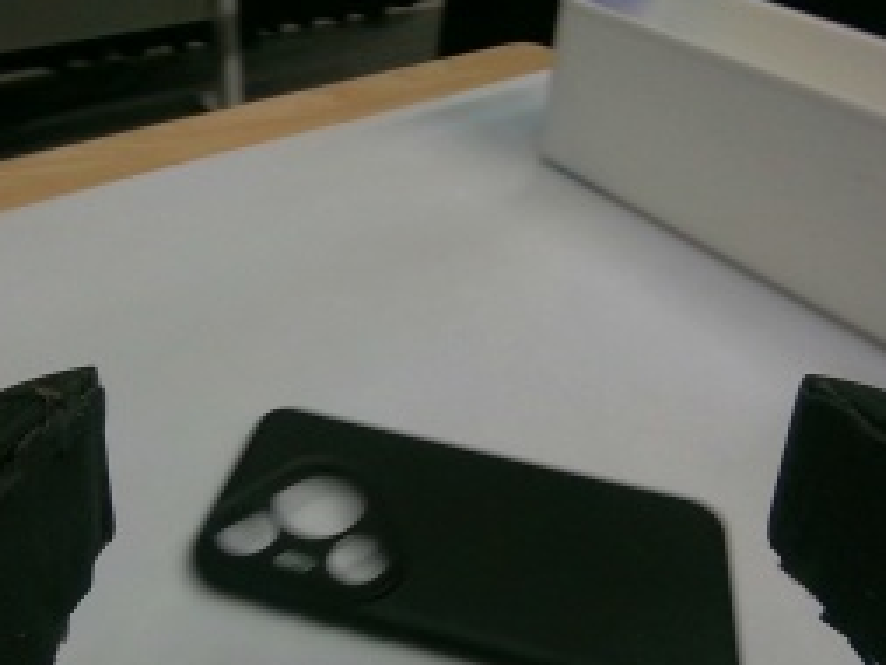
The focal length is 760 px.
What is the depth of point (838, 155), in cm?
32.0
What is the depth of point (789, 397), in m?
0.314
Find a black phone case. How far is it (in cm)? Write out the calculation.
Pixel: (555, 572)
Edges: (225, 487), (730, 619)
Size in pixels = √((730 − 225)² + (619 − 487)²) = 522 px
True size ≈ 16.0 cm
Depth = focal length × true size ÷ size in pixels = 760 × 16.0 ÷ 522 = 23.3 cm
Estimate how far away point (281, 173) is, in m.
0.432
